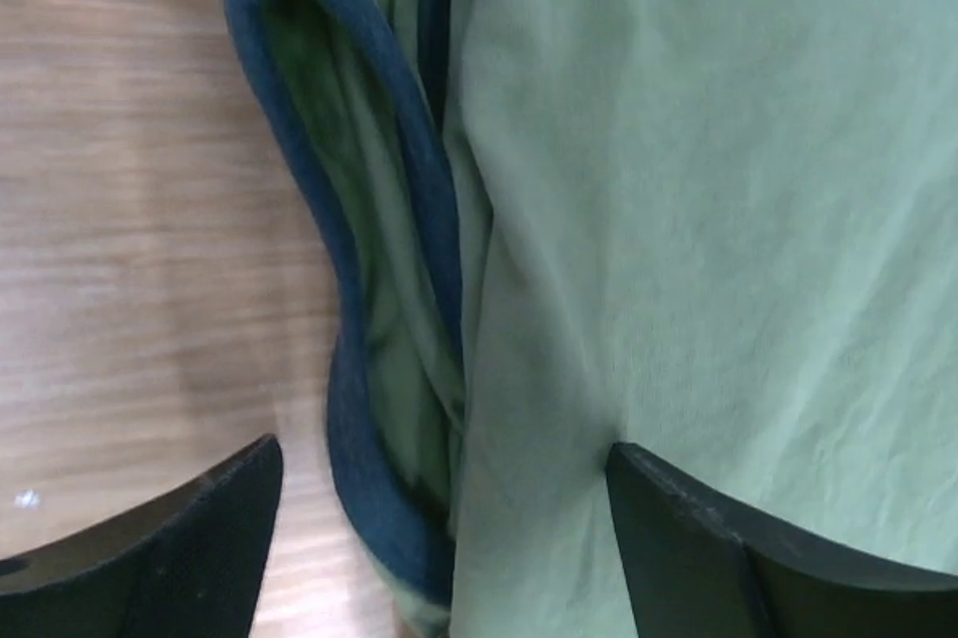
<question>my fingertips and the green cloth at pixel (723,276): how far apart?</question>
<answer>about 8.0 cm</answer>
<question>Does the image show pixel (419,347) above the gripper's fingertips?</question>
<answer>yes</answer>
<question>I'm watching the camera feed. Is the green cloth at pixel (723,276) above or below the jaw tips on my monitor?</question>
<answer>above</answer>
